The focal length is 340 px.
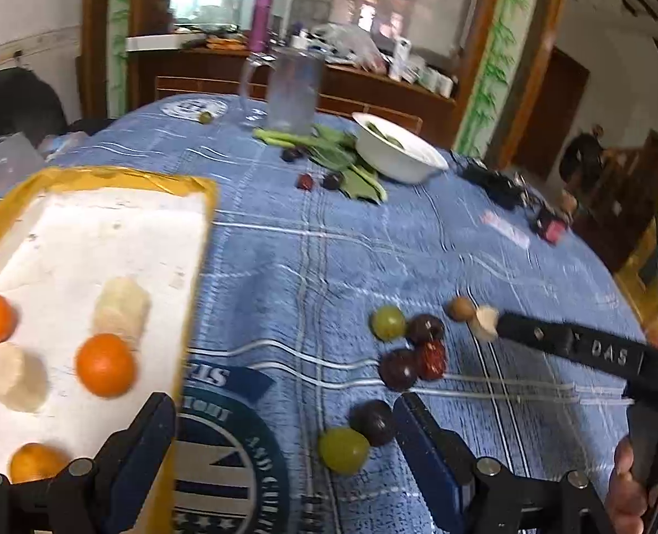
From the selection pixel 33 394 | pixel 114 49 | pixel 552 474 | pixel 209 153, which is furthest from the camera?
pixel 114 49

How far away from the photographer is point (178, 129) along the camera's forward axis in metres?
0.468

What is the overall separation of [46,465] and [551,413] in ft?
1.122

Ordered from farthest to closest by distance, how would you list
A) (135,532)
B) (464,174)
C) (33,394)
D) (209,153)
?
(464,174) → (209,153) → (33,394) → (135,532)

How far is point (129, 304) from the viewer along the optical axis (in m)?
0.173

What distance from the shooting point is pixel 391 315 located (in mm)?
234

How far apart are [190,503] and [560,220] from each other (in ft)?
2.008

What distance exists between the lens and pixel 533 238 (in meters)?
0.490

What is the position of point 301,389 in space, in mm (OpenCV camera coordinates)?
(-15, 70, 185)

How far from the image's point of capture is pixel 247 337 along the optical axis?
0.200 meters

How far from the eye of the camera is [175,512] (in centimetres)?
11.7

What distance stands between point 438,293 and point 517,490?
247 mm

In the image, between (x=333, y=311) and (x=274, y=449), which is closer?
(x=274, y=449)

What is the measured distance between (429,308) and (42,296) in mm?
311

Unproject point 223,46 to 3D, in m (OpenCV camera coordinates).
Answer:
(-0.333, -0.787, 0.965)

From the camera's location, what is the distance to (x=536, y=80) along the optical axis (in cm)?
96.7

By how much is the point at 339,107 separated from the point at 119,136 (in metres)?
0.841

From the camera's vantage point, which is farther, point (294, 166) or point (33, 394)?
point (294, 166)

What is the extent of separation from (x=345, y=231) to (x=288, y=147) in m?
0.191

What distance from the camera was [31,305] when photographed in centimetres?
17.6

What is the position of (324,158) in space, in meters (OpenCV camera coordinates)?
(-0.004, -0.153, 0.462)

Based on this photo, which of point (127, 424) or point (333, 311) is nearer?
point (127, 424)

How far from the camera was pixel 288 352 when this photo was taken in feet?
0.646
